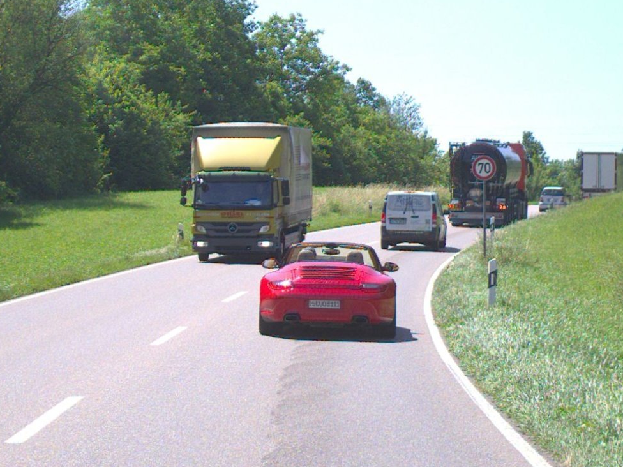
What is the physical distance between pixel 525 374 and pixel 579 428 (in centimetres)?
486

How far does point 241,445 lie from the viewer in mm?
15421

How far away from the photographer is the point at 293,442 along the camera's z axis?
51.5 feet

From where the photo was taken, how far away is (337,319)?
91.5 ft

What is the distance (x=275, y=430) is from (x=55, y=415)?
2.01 m

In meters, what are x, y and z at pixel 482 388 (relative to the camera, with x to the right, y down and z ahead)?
(1.66, 1.50, 21.20)

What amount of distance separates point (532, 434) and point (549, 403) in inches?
50.9

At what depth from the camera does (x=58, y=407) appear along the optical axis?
1833 centimetres

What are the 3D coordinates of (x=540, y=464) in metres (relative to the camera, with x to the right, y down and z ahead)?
(1.53, 1.53, 14.55)

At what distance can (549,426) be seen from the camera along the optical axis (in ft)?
53.9

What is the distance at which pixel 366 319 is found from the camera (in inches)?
1098

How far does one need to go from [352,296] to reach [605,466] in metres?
14.2

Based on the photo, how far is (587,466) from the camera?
14.2 m

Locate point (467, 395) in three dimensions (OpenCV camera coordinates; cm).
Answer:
(145, 150, 2032)

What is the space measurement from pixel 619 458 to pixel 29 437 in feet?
14.4

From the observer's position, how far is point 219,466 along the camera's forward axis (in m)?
14.0

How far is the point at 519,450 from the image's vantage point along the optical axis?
1549cm
